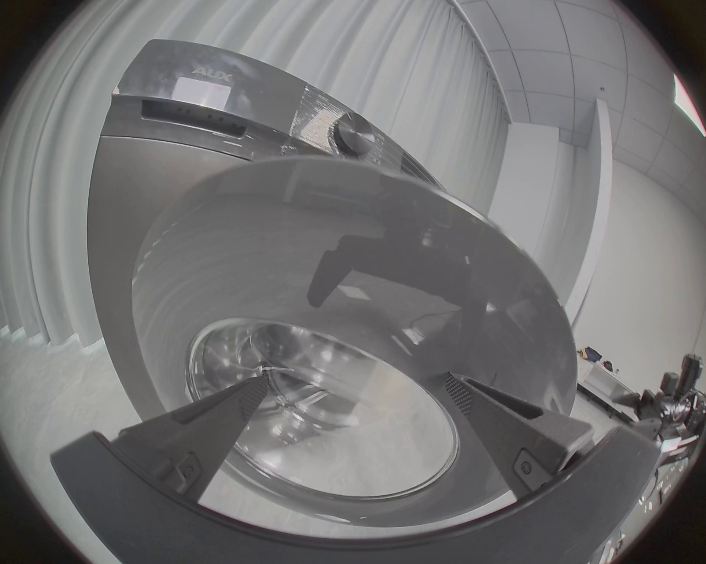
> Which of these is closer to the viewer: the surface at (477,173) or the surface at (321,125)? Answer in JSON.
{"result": "surface at (321,125)"}
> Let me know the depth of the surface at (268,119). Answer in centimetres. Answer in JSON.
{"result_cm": 15.6}
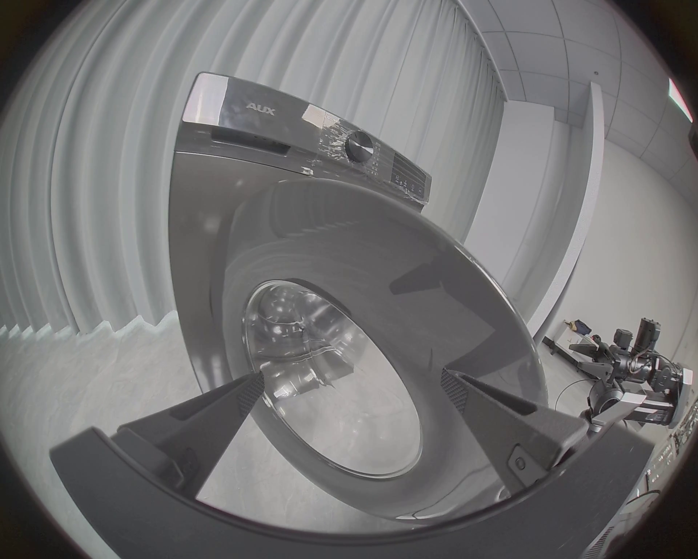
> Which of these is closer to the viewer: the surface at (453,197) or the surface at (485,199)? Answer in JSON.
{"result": "surface at (453,197)"}
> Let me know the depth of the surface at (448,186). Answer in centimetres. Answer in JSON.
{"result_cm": 147.9}
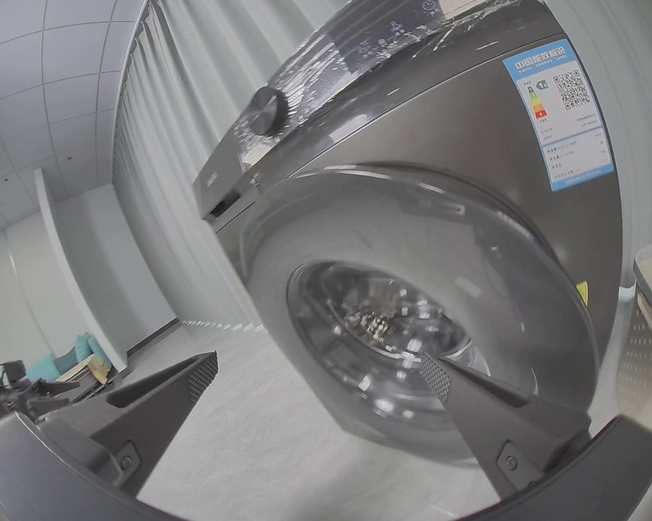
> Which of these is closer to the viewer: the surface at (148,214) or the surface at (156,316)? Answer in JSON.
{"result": "surface at (148,214)"}
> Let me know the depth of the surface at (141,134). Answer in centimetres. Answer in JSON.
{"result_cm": 145.1}
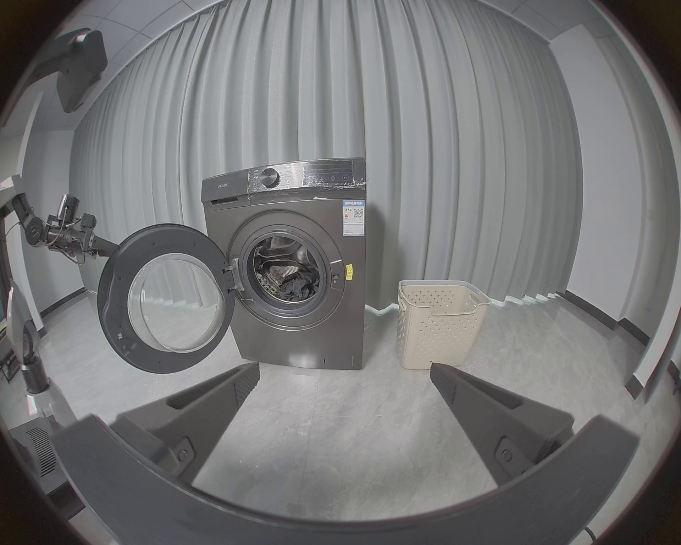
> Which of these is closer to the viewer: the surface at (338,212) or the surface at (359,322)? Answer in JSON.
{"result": "surface at (338,212)"}
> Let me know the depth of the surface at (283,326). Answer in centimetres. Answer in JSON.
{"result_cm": 71.1}
